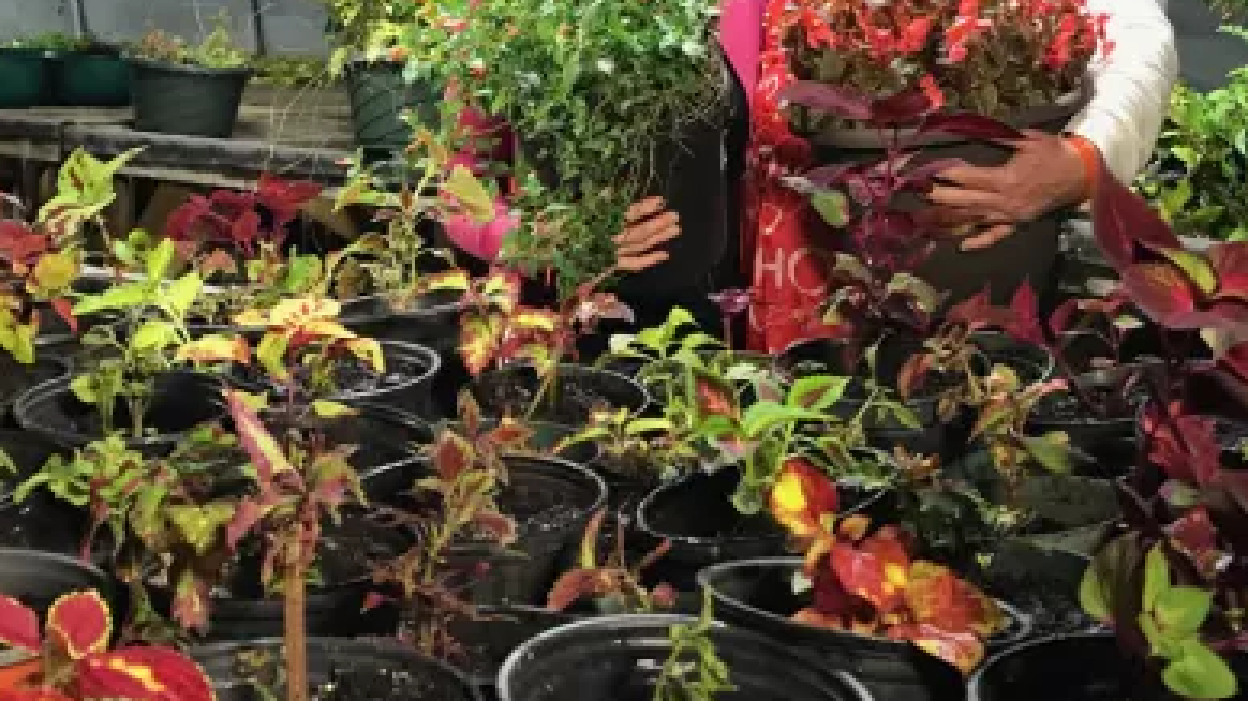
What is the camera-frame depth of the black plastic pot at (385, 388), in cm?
178.4
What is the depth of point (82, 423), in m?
1.703
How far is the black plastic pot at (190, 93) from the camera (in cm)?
400.4
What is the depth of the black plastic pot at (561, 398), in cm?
178.9
